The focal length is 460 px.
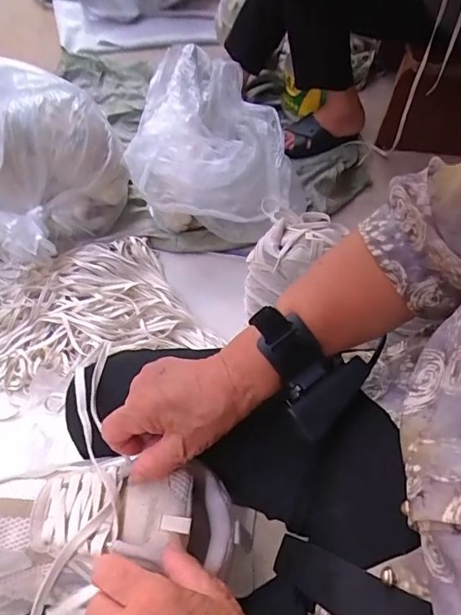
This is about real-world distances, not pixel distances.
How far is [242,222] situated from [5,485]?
719mm

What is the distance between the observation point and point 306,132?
126.0cm

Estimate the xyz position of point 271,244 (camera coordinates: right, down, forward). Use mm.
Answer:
(59, -89, 659)

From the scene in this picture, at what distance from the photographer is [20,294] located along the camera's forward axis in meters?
0.948

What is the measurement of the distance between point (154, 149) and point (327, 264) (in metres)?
0.707

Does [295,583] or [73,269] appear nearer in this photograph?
[295,583]

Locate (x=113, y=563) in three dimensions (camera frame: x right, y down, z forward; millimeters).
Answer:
(-71, 156, 281)

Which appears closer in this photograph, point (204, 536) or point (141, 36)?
point (204, 536)

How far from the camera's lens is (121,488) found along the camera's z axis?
0.351 meters

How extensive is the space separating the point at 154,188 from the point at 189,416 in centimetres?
74.7

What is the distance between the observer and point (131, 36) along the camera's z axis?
167.8 centimetres

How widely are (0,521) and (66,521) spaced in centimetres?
5.0

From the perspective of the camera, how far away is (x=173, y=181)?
37.41 inches

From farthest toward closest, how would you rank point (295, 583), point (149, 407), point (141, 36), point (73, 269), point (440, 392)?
point (141, 36) → point (73, 269) → point (295, 583) → point (149, 407) → point (440, 392)

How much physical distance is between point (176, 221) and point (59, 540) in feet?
2.639

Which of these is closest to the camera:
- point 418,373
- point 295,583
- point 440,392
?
point 440,392

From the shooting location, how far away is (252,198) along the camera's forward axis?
3.350ft

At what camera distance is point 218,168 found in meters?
0.930

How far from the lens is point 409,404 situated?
271 millimetres

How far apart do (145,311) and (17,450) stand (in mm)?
333

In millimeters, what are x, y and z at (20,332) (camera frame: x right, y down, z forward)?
(-419, 50, 920)

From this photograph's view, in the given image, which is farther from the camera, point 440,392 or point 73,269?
point 73,269

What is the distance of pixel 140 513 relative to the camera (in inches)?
13.58
